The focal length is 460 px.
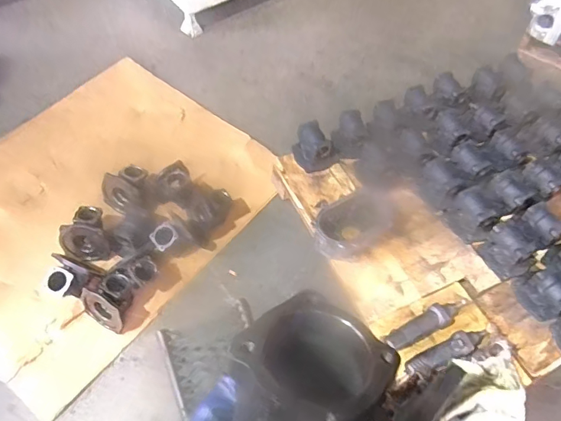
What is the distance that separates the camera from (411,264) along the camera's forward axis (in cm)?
155.6

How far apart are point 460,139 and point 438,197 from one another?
9.80 inches

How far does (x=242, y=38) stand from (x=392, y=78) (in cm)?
72.6

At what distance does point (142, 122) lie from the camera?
73.72 inches

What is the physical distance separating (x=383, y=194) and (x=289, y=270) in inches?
16.20

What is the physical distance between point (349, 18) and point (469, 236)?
1295 mm

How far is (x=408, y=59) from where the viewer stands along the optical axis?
6.906ft

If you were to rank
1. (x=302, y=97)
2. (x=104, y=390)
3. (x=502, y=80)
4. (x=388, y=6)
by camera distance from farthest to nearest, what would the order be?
(x=388, y=6), (x=302, y=97), (x=502, y=80), (x=104, y=390)

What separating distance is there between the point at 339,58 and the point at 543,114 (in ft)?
2.98

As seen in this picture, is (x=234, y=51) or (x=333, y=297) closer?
(x=333, y=297)

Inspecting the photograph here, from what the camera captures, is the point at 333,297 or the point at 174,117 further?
the point at 174,117

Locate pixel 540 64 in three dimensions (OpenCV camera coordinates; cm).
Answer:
(113.5, -63.7, 196.7)

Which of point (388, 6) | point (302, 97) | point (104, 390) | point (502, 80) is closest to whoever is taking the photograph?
point (104, 390)

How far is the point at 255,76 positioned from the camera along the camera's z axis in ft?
6.82

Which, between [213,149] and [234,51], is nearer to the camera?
[213,149]

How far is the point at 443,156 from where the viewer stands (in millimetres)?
1650

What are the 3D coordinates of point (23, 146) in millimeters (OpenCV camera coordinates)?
(-992, -246, 1810)

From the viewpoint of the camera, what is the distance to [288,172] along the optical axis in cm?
166.5

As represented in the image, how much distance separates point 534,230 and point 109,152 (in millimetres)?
1572

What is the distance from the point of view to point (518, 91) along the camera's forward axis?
5.753ft

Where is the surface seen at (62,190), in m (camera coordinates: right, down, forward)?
(-0.824, -0.077, 1.765)

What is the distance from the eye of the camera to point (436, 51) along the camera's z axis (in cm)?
212.1

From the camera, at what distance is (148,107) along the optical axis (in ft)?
6.22
